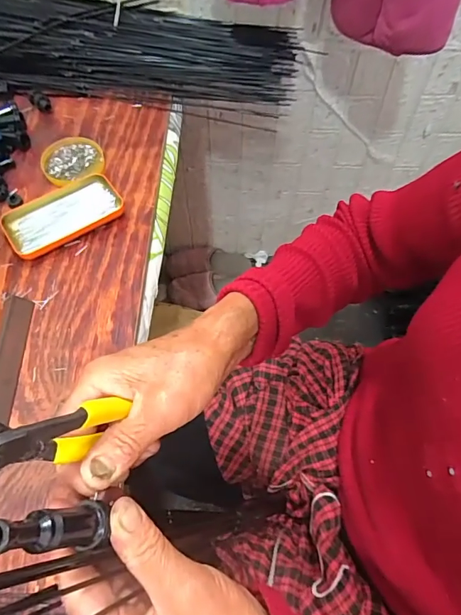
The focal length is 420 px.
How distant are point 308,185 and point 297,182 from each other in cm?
3.2

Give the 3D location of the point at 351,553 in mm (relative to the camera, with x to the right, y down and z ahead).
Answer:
(137, 279, 473)

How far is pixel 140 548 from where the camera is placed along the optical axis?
22.0cm

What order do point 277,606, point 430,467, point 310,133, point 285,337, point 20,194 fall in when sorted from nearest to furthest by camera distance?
point 277,606 < point 430,467 < point 285,337 < point 20,194 < point 310,133

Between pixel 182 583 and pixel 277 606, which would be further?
pixel 277 606

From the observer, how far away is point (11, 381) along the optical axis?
17.27 inches

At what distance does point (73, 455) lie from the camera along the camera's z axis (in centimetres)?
23.4

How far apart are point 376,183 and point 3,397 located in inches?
42.45

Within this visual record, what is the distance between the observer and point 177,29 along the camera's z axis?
746mm

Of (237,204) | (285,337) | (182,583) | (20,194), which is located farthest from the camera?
(237,204)

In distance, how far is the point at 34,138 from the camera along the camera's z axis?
0.62 metres

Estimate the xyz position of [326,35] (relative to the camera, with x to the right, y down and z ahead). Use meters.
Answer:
(0.187, -0.531, 0.839)

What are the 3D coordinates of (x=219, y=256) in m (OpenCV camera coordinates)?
(-0.036, -0.173, 1.425)

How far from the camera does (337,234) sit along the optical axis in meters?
0.37

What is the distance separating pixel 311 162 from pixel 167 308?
549mm

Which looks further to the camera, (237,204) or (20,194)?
(237,204)

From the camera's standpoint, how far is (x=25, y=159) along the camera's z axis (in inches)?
23.92

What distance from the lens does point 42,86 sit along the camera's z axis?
2.232ft

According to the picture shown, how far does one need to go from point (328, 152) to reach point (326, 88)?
18.3 cm

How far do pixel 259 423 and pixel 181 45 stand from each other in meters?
0.62

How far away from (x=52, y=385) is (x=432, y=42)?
0.66 metres

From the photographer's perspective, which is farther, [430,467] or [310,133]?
[310,133]

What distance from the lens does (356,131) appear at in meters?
1.03
